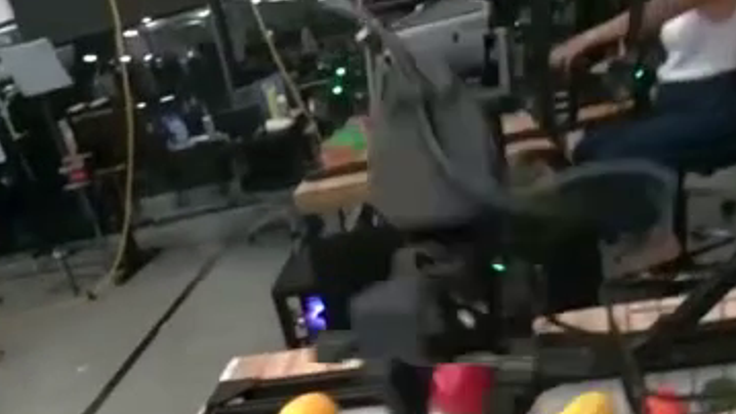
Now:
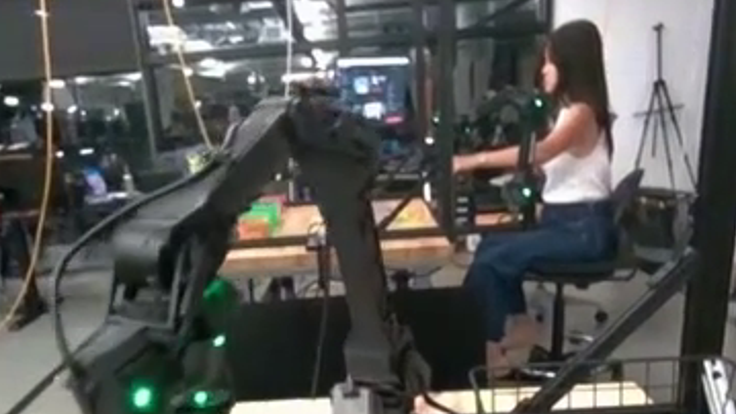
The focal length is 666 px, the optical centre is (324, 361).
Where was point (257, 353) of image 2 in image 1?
[352, 287]
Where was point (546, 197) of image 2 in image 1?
[667, 76]
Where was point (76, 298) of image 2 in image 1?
[171, 247]
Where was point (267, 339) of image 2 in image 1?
[361, 270]
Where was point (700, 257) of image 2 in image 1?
out of view
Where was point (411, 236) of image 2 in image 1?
[510, 141]
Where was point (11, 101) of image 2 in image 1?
[89, 58]
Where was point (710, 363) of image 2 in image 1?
out of view
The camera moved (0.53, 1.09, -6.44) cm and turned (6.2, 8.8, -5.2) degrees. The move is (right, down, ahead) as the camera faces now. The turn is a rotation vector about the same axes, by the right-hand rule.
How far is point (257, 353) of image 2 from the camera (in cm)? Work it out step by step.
In image 1: (352, 287)
Lens distortion: small
Without the rotation = (352, 287) rotated by (-6.2, -8.8, 5.2) degrees = (253, 357)
Parallax in x = 253 - 257 = -4 px, too small to triangulate
Depth ~ 204.2 cm
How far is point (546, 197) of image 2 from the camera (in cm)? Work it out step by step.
In image 1: (667, 76)
Lens distortion: small
Without the rotation = (667, 76) rotated by (-6.2, -8.8, 5.2) degrees = (555, 197)
Parallax in x = 555 - 546 = 9 px, too small to triangulate
Depth ~ 255.4 cm
